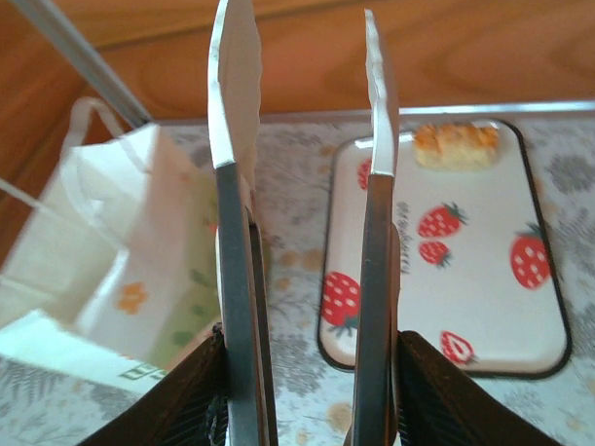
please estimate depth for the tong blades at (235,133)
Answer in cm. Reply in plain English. The tong blades at (235,133) sits 11.0 cm from the camera.
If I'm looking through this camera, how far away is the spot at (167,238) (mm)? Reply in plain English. Relative to the camera, the spot at (167,238) sits at a depth of 333 mm.
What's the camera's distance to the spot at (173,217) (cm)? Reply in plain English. Seen from the camera, the spot at (173,217) lies at a depth of 34.6 cm.
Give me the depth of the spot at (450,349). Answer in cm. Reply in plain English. Measured from the camera, the spot at (450,349) is 40.9 cm away.
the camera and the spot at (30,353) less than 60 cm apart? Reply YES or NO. YES
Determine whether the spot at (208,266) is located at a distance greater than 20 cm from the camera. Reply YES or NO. YES
